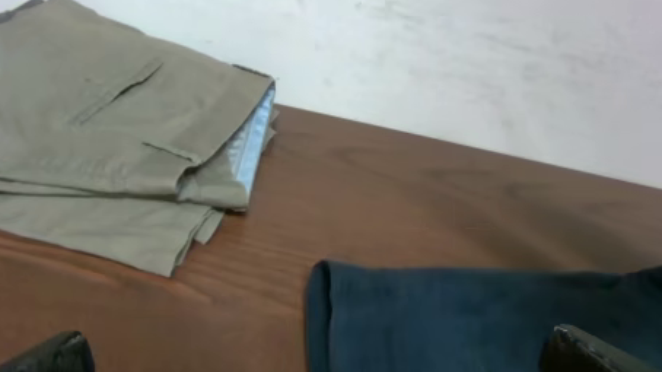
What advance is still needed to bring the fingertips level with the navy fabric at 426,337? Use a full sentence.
The remaining forward travel before the fingers are even with the navy fabric at 426,337 is 16.6 cm.
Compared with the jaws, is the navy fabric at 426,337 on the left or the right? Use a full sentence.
Aligning the TCP with the navy fabric at 426,337 requires a shift to the right.
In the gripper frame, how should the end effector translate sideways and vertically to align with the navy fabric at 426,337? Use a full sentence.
The in-plane displacement from the gripper axis to the navy fabric at 426,337 amounts to 7.2 cm to the right and 15.5 cm down.
